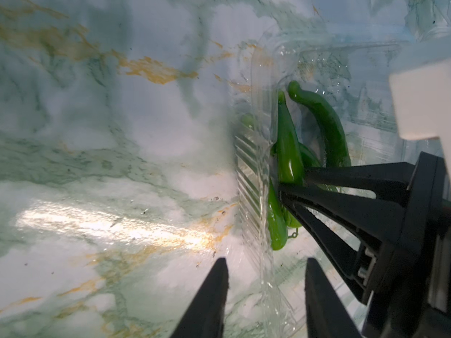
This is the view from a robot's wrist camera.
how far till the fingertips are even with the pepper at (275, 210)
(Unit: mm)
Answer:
Approximately 71 millimetres
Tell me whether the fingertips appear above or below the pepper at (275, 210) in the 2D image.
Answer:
Below
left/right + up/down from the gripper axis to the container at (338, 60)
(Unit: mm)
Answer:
Right 66 millimetres / up 45 millimetres
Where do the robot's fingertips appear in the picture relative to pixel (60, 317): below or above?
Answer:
Above
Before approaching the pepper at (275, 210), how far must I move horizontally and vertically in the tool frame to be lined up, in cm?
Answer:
Right 1.0 centimetres / down 3.8 centimetres
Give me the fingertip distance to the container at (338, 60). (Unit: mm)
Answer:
Approximately 170 millimetres
